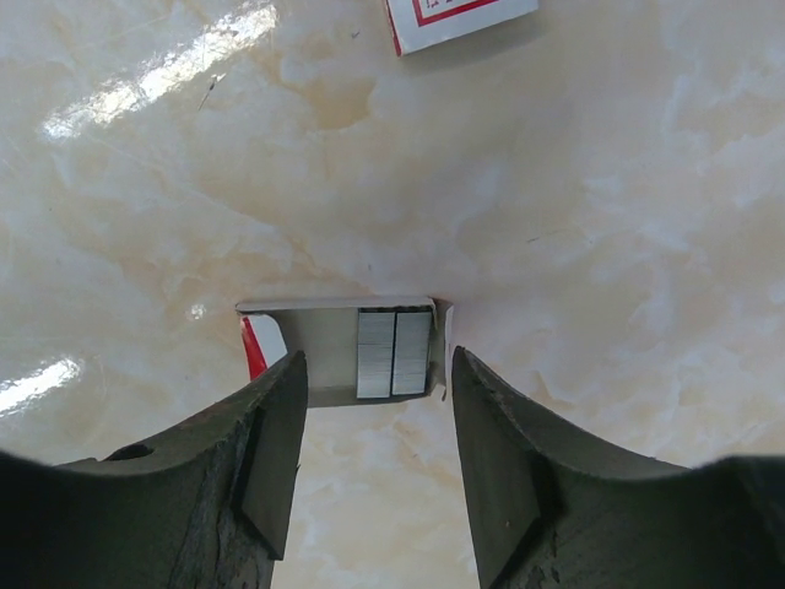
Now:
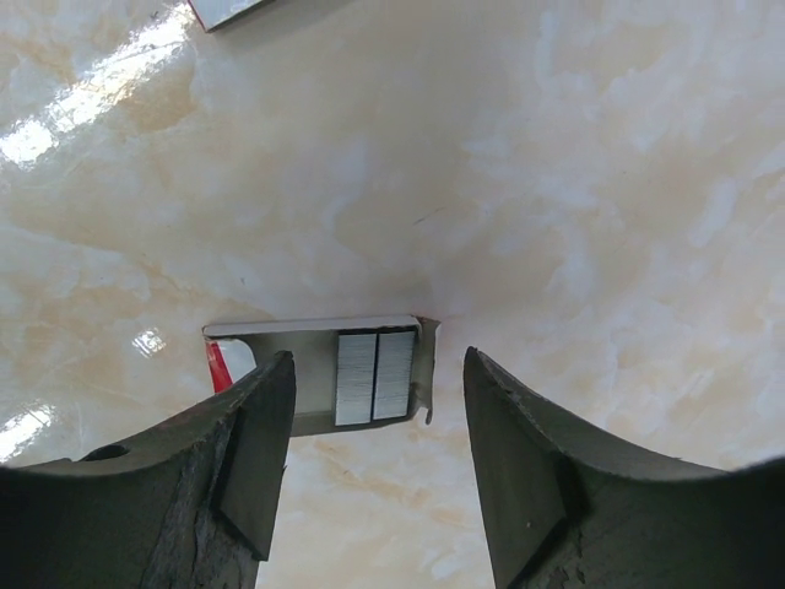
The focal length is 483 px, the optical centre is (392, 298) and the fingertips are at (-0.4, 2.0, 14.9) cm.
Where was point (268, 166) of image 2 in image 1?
[415, 173]
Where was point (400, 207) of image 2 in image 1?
[518, 226]
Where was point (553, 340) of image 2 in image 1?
[625, 368]
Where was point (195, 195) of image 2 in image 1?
[349, 188]
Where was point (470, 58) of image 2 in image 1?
[607, 106]
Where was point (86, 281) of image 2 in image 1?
[241, 247]
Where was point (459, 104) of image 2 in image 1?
[588, 145]
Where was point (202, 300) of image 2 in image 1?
[332, 278]
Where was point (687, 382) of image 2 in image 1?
[741, 429]
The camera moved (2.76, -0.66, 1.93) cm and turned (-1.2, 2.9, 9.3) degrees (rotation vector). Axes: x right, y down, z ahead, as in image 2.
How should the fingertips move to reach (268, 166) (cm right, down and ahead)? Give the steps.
Same point in image 1: (415, 173)
Lens distortion: small
Corrected for the turn = (415, 173) rotated by (1.2, -2.9, -9.3) degrees = (369, 162)
Parallax in x = 369 − 268 = 101 px
Pixels from centre = 369 − 392 = -23 px
Depth = (focal length × move right − pixels from centre × move ahead) ÷ parallax = (483 × 2.76 − (-23) × 1.93) ÷ 101 = (1333.08 − (-44.39)) ÷ 101 = 1377.47 ÷ 101 = 13.6 cm
Right of the camera = (x − centre x) × depth ÷ focal length = (268 − 392) × 13.6 ÷ 483 = -3.5 cm
Down from the camera = (y − centre y) × depth ÷ focal length = (166 − 298) × 13.6 ÷ 483 = -3.7 cm
Offset = (right, down, depth) − fingertips = (-3.5, -3.7, 13.6) − (-0.4, 2.0, 14.9) = (-3.1, -5.7, -1.3) cm
If I closed now, would that point be between the fingertips? no
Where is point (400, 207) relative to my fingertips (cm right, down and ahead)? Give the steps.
Same point in image 1: (518, 226)
Lens distortion: small
Corrected for the turn = (518, 226) rotated by (1.2, -2.9, -9.3) degrees = (479, 199)
Parallax in x = 479 − 400 = 79 px
Pixels from centre = 479 − 392 = 87 px
Depth = (focal length × move right − pixels from centre × move ahead) ÷ parallax = (483 × 2.76 − 87 × 1.93) ÷ 79 = (1333.08 − 167.91) ÷ 79 = 1165.17 ÷ 79 = 14.7 cm
Right of the camera = (x − centre x) × depth ÷ focal length = (400 − 392) × 14.7 ÷ 483 = 0.2 cm
Down from the camera = (y − centre y) × depth ÷ focal length = (207 − 298) × 14.7 ÷ 483 = -2.8 cm
Offset = (right, down, depth) − fingertips = (0.2, -2.8, 14.7) − (-0.4, 2.0, 14.9) = (0.6, -4.8, -0.2) cm
If I closed now, would that point be between the fingertips? no
